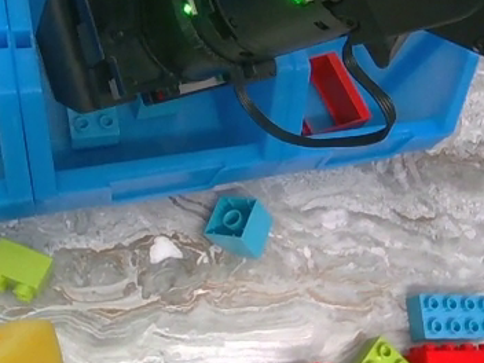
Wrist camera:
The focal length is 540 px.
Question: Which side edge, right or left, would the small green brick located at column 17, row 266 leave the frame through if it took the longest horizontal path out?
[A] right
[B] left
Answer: A

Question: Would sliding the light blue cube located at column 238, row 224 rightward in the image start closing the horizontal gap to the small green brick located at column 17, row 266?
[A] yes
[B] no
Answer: B

